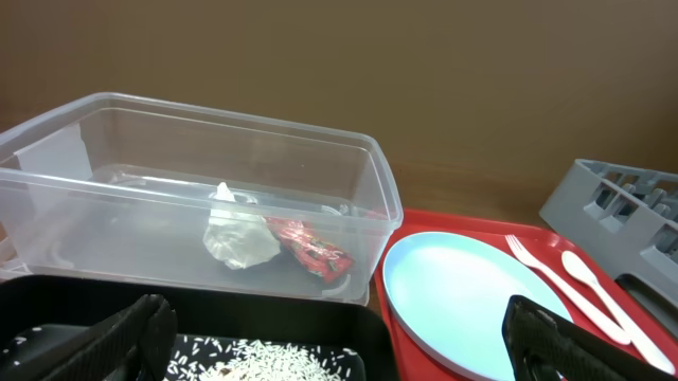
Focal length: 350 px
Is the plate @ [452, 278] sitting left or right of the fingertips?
right
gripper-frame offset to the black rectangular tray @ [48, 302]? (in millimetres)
left: 206 millimetres / down: 104 millimetres / forward: 110 millimetres
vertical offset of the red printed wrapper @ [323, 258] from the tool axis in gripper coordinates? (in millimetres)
down: 100 millimetres
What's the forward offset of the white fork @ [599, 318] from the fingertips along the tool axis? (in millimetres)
about 188 millimetres
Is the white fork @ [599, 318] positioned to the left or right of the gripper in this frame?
right
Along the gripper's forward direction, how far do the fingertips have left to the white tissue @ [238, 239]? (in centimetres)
about 15.1 centimetres
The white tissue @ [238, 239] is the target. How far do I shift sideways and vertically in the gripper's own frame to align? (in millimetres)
left: 78 millimetres / down: 78 millimetres
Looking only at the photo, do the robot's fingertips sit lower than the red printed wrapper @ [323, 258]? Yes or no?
yes
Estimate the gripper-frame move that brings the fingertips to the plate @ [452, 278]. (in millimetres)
right: 123 millimetres / down: 177 millimetres / forward: 223 millimetres
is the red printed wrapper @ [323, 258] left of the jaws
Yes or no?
yes
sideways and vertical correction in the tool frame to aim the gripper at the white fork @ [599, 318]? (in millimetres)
right: 267 millimetres / down: 199 millimetres
